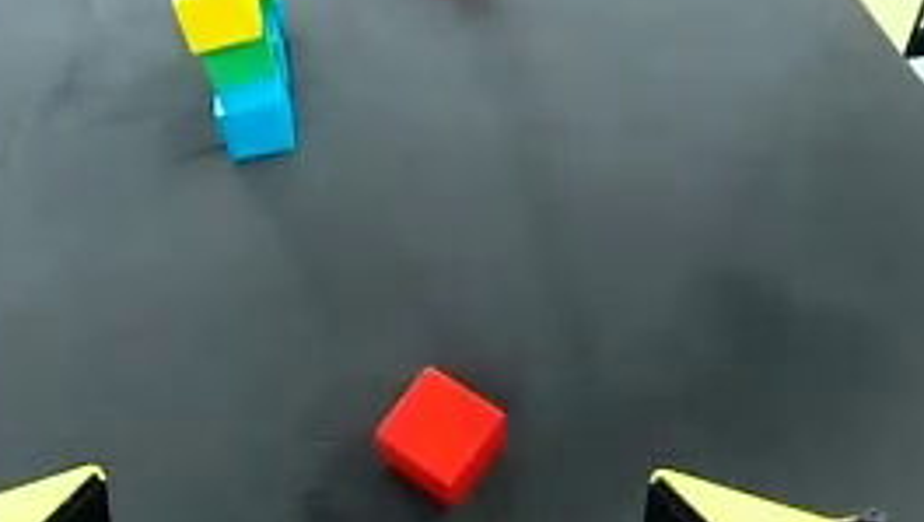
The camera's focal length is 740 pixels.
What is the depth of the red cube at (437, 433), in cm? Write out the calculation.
Actual size ~ 3.5 cm
Opposite edges: (396, 406), (487, 466)
Apparent size = sqrt((487 - 396)**2 + (466 - 406)**2) = 109 px
Depth = focal length * actual size / apparent size = 740 * 3.5 / 109 = 23.8 cm
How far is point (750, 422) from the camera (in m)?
0.234
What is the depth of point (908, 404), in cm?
22.1
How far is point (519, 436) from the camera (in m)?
0.247
